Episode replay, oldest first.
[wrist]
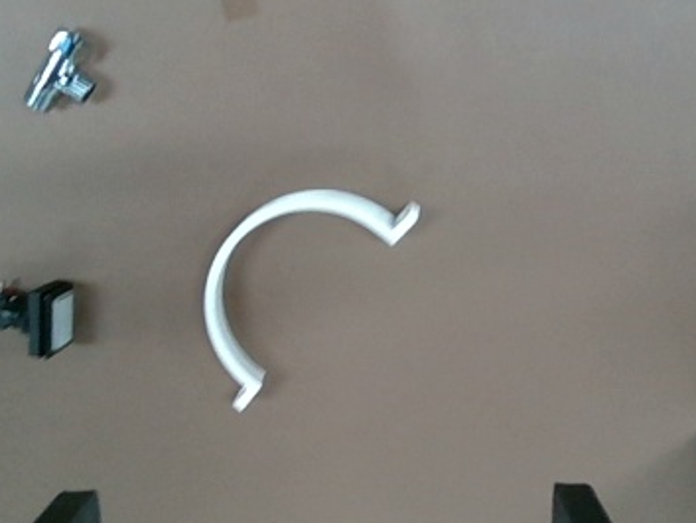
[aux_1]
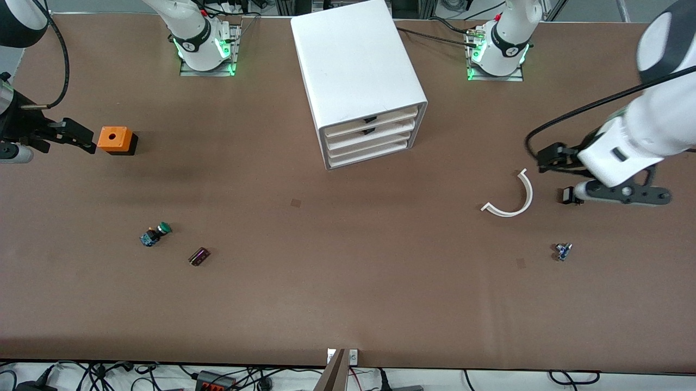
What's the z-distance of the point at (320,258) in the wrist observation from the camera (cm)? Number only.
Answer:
56.9
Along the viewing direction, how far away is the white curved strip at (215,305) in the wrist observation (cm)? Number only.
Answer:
56.4
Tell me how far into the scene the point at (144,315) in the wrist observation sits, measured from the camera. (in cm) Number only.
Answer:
58.7
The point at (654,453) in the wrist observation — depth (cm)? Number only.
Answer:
60.2
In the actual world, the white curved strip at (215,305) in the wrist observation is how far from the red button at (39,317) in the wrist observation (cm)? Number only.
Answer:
12.5
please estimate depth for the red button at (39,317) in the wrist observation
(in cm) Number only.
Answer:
55.9
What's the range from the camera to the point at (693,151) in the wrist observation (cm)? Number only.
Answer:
53.4
